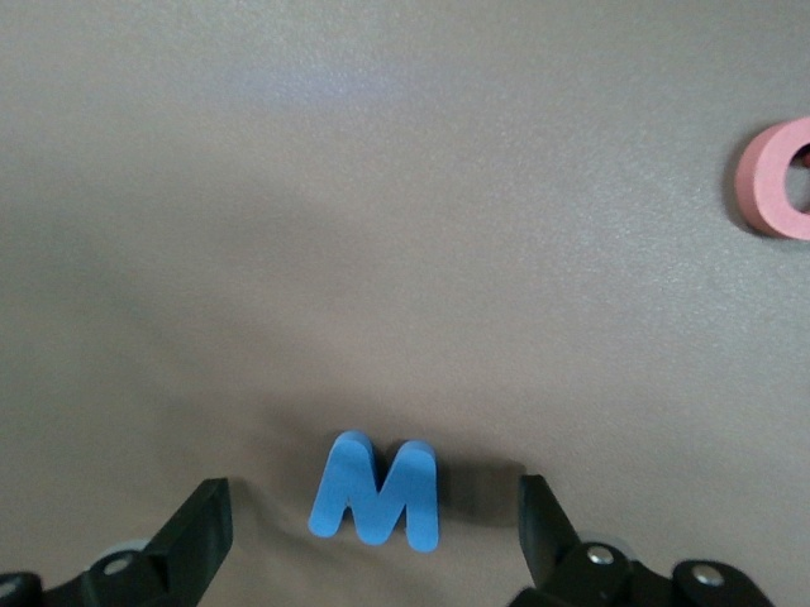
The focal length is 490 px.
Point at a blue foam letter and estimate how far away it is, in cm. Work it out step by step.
Location: (349, 486)
Endpoints: (322, 481), (437, 499)
Size in the image = √((437 - 322)² + (499 - 481)²) = 116 px
True size ≈ 3.4 cm
Distance = focal length · true size / size in the image = 490 · 3.4 / 116 = 14.4 cm
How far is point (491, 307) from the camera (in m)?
0.142
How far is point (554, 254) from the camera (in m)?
0.140
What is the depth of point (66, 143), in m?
0.141
